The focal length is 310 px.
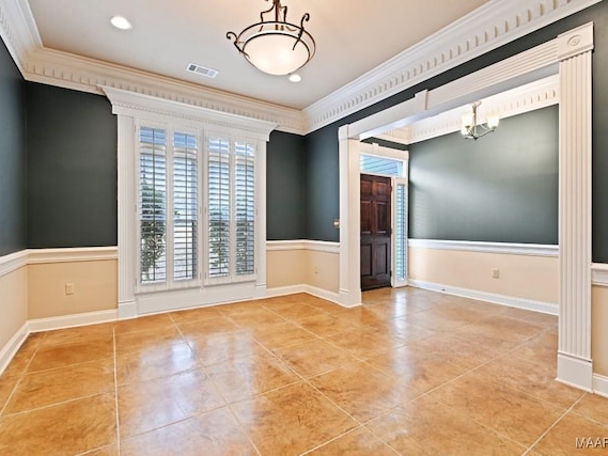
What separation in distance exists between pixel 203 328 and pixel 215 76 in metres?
3.14

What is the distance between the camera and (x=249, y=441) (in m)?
1.71

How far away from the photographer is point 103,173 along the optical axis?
12.4 ft

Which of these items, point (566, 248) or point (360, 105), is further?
point (360, 105)

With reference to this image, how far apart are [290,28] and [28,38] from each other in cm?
272

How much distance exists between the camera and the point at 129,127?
3.88 m

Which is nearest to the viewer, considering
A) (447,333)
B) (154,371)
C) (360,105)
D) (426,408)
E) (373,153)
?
(426,408)

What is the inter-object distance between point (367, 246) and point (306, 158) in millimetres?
1902

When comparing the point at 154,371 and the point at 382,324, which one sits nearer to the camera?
the point at 154,371

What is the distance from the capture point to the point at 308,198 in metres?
5.39

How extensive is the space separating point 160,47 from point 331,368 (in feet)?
12.0

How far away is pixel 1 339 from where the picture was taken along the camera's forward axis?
8.52 feet

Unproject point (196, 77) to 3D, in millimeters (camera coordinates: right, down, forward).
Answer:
(-1403, -1956, 3991)

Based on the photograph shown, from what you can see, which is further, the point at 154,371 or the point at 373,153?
the point at 373,153

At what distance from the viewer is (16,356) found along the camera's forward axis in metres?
2.79

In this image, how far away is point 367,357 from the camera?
280 centimetres

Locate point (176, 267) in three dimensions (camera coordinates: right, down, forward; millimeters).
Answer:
(-1743, 540, 4209)

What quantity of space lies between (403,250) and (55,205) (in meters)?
5.43

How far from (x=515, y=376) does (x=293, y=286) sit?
135 inches

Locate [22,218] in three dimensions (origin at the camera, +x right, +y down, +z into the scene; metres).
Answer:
(-3.01, -0.10, 3.28)

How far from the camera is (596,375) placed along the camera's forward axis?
7.24ft

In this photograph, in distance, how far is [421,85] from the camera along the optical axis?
11.2 feet

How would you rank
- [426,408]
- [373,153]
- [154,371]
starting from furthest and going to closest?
1. [373,153]
2. [154,371]
3. [426,408]
